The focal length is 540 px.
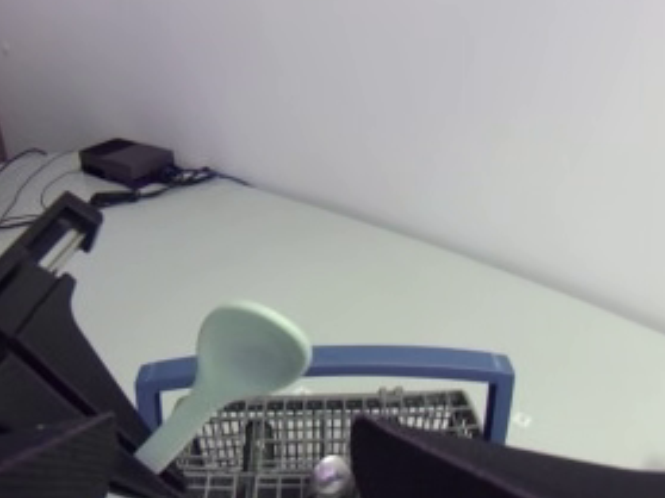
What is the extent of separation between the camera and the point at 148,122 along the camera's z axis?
124.0 centimetres

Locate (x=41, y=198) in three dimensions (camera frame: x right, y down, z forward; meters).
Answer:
(-0.639, -0.121, 1.077)

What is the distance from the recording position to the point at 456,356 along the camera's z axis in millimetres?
284

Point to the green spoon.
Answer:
(241,351)

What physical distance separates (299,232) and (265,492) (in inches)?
24.12

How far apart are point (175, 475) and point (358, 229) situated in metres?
0.748

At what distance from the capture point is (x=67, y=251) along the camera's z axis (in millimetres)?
195

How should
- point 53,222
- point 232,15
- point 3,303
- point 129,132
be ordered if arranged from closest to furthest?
point 3,303, point 53,222, point 232,15, point 129,132

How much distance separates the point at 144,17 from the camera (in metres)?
1.091

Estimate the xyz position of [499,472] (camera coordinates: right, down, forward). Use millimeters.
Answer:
(23, 29, 66)

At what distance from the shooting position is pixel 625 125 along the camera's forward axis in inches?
23.54

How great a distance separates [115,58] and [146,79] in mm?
135

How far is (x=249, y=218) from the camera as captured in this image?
0.948m

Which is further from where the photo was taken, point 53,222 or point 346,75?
point 346,75

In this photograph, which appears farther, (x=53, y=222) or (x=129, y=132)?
(x=129, y=132)

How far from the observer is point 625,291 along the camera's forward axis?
676mm

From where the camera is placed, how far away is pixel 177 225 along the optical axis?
36.66 inches

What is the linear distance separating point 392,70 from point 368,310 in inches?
14.28
